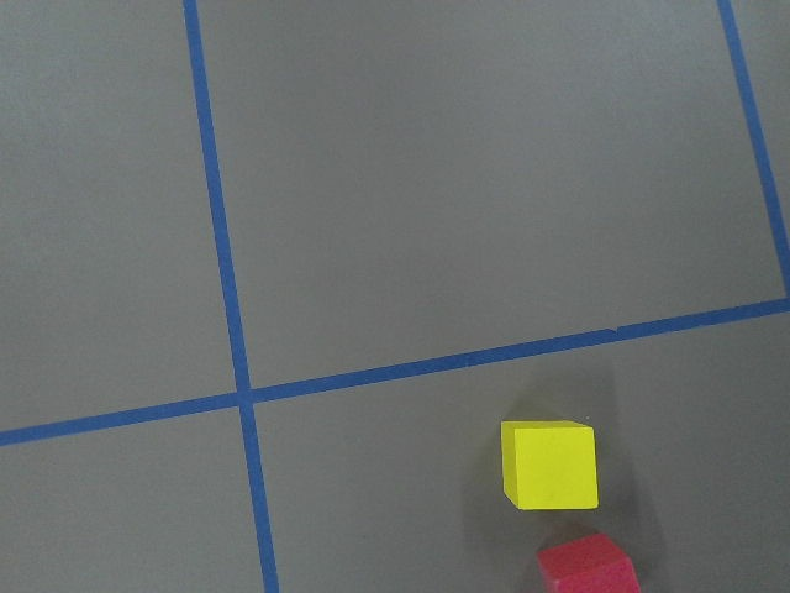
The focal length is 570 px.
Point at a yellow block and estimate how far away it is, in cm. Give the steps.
Location: (547, 456)
Edges: (503, 466), (596, 464)
Apparent span = √((596 − 503)² + (466 − 464)²) = 93 px
True span ≈ 6.0 cm
Depth = focal length × true span ÷ apparent span = 570 × 6.0 ÷ 93 = 36.8 cm
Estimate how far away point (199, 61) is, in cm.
43.4
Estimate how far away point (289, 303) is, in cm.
41.7
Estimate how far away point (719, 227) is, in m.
0.418
